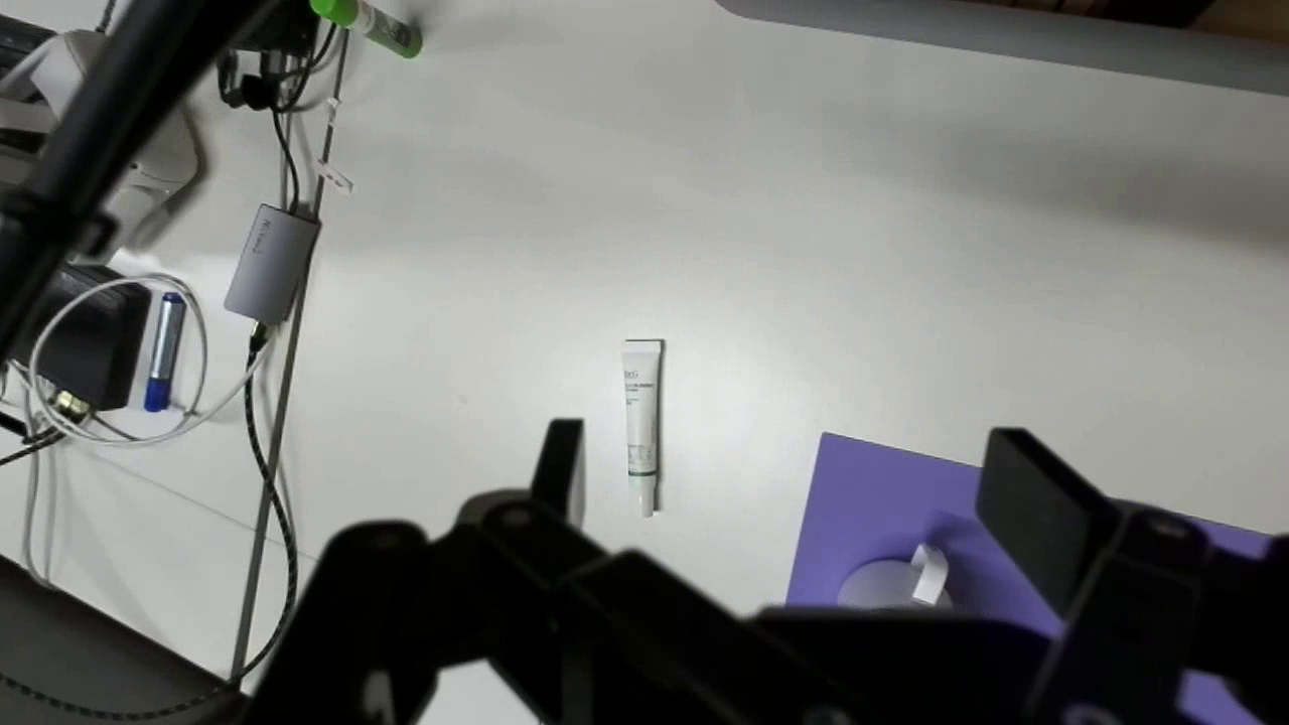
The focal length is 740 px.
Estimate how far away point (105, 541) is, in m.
0.82
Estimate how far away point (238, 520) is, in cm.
75.9
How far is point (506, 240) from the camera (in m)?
0.64
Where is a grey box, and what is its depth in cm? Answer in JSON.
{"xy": [272, 263], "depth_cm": 68.5}
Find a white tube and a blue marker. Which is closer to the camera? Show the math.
White tube: at (642, 414), depth: about 59.3 cm
Blue marker: at (165, 352), depth: about 76.1 cm
Comparison: 59.3 < 76.1
Answer: white tube
